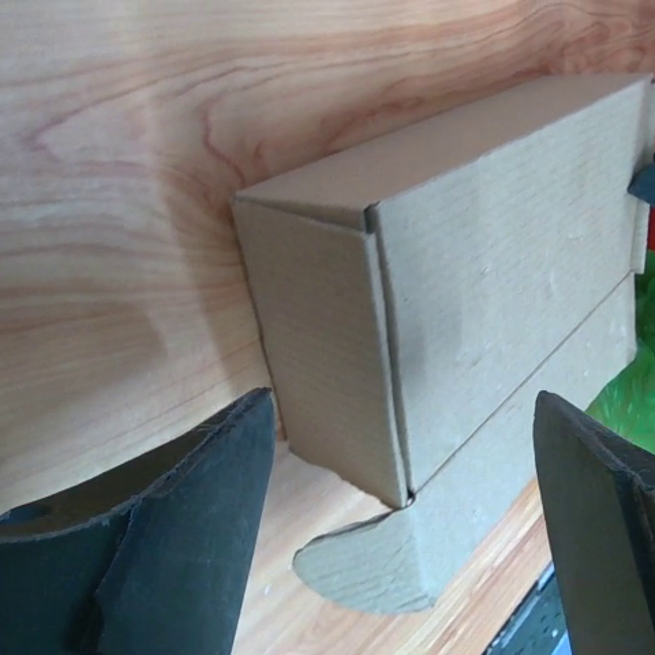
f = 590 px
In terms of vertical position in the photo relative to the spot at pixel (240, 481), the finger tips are further up.
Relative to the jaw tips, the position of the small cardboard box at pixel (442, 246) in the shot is higher.
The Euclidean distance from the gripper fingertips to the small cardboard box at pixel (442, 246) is 4 centimetres.
